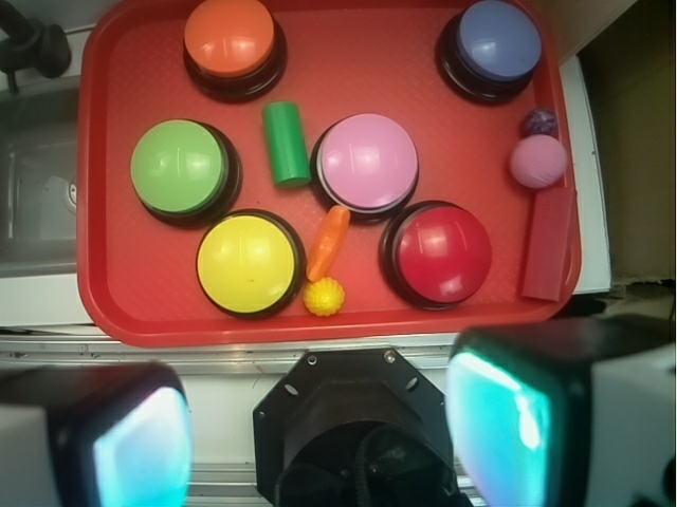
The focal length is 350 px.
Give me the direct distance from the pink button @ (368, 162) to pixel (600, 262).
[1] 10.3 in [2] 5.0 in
[1] 10.3 in
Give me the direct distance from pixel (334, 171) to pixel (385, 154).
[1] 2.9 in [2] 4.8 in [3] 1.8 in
[3] 1.8 in
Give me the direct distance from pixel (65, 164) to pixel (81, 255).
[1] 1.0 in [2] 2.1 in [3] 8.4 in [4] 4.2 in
[4] 4.2 in
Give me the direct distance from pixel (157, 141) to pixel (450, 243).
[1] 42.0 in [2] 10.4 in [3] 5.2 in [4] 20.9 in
[2] 10.4 in
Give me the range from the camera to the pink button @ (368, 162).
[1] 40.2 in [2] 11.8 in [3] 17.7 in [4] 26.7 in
[2] 11.8 in
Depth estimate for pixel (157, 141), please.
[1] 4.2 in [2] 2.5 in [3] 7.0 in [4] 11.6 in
[4] 11.6 in
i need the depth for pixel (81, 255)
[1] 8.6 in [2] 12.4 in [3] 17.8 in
[2] 12.4 in
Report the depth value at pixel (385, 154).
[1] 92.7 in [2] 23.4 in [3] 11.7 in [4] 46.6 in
[3] 11.7 in
